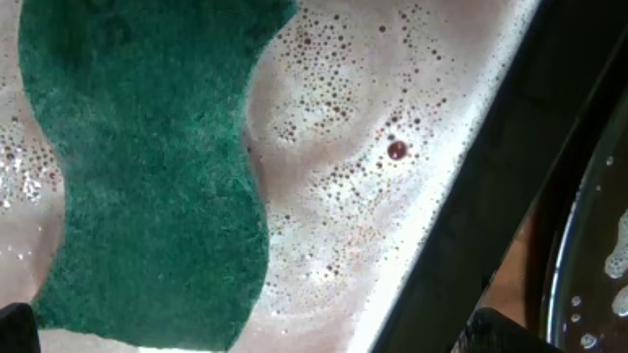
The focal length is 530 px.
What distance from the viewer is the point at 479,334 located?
3.78 inches

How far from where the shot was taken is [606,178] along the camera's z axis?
0.687 feet

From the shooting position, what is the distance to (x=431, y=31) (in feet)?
0.59

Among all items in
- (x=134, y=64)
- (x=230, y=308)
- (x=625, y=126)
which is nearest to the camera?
(x=134, y=64)

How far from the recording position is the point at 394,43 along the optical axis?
0.588 feet

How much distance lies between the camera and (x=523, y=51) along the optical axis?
19.1 centimetres

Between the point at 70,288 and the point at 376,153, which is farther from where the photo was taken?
the point at 376,153

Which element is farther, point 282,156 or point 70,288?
point 282,156

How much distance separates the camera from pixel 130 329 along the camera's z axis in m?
0.16

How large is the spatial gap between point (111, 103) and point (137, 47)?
0.02 metres

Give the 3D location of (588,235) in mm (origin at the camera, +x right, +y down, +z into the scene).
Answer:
(104, 22, 216)

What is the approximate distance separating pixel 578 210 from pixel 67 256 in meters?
0.18

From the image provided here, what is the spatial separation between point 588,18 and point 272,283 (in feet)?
0.47

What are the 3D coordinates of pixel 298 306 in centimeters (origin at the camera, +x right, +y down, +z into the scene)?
(-0.7, 4.9, 20.4)

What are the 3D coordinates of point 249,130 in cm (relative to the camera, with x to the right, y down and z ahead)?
(-2.2, -1.5, 17.6)

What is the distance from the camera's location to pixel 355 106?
183mm

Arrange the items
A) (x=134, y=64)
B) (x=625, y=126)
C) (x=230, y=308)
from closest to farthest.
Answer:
(x=134, y=64) < (x=230, y=308) < (x=625, y=126)

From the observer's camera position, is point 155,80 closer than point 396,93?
Yes

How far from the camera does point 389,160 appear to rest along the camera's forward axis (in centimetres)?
19.3

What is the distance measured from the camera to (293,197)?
0.620ft

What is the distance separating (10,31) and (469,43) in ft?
0.49

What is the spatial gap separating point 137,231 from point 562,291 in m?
0.17
